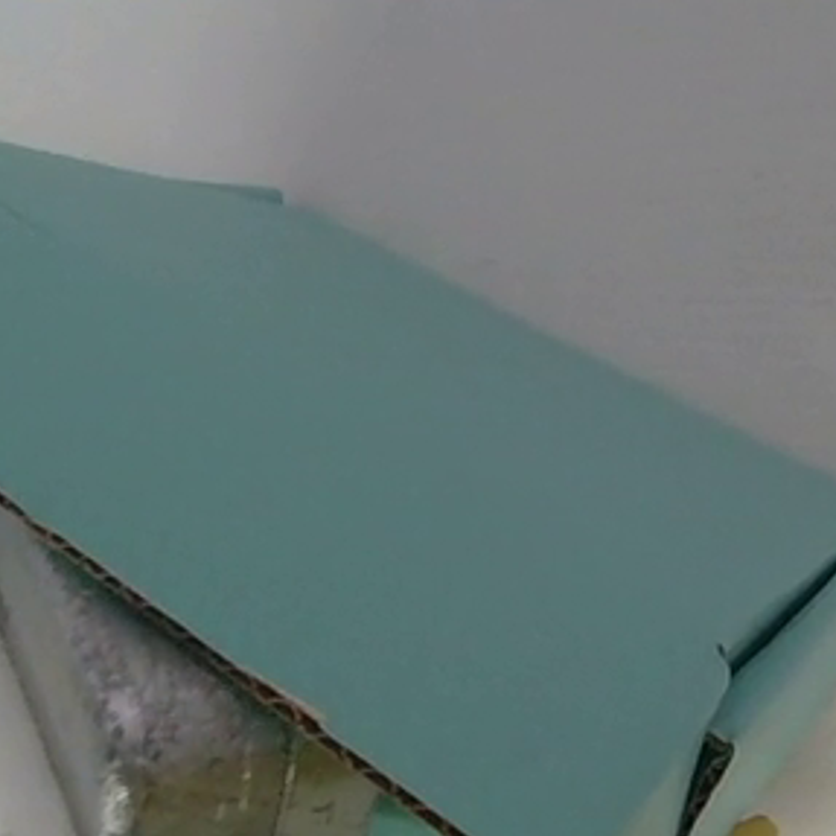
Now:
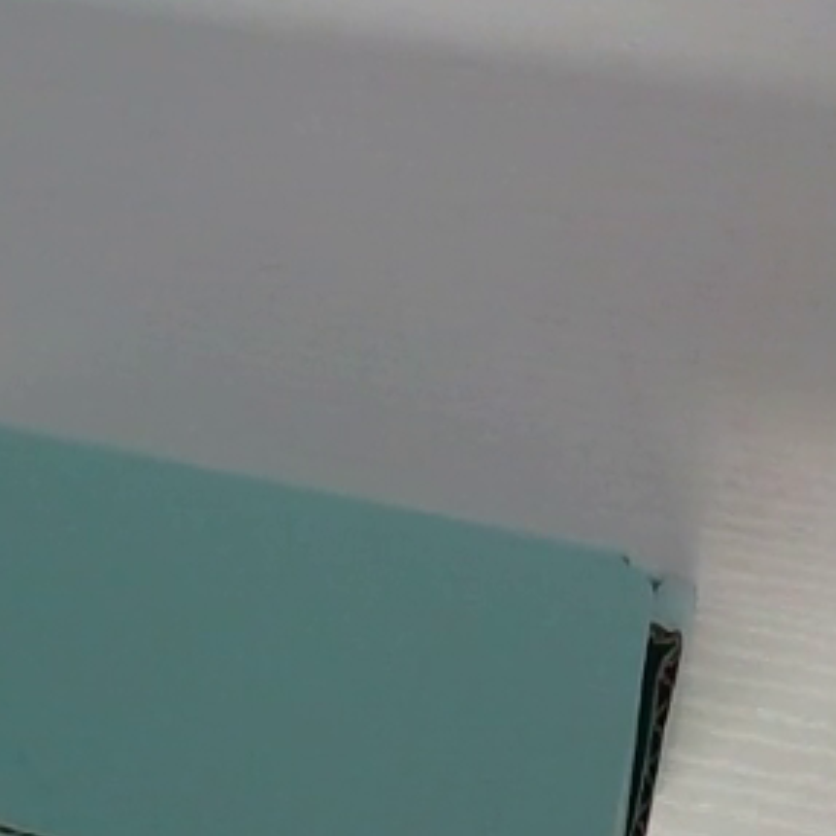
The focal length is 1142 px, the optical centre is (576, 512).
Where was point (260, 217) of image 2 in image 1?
[486, 219]
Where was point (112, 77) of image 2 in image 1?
[353, 116]
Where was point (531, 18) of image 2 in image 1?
out of view
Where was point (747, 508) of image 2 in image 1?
out of view
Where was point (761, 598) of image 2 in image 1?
out of view
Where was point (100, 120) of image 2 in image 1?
[347, 156]
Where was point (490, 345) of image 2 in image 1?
[702, 309]
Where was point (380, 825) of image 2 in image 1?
[498, 733]
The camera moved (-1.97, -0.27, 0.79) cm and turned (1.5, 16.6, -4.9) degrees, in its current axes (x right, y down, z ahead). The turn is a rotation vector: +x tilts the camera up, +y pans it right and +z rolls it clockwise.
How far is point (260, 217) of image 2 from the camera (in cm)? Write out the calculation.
Match in image 1: (486, 219)
Lens distortion: small
With the camera's turn undone = (486, 219) rotated by (-1.5, -16.6, 4.9) degrees = (164, 211)
Parallax in x = 164 - 260 = -96 px
Pixels from centre = 164 - 576 = -412 px
Depth = (focal length * move right - pixels from centre * move ahead) / parallax = (1142 * (-1.97) - (-412) * 0.79) / (-96) = (-2249.74 - (-325.48)) / (-96) = -1924.26 / (-96) = 20.0 cm
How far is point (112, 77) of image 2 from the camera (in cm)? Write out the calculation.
Match in image 1: (353, 116)
Lens distortion: small
With the camera's turn undone = (353, 116) rotated by (-1.5, -16.6, 4.9) degrees = (21, 77)
Parallax in x = 21 - 112 = -91 px
Pixels from centre = 21 - 576 = -555 px
Depth = (focal length * move right - pixels from centre * move ahead) / parallax = (1142 * (-1.97) - (-555) * 0.79) / (-91) = (-2249.74 - (-438.45)) / (-91) = -1811.29 / (-91) = 19.9 cm
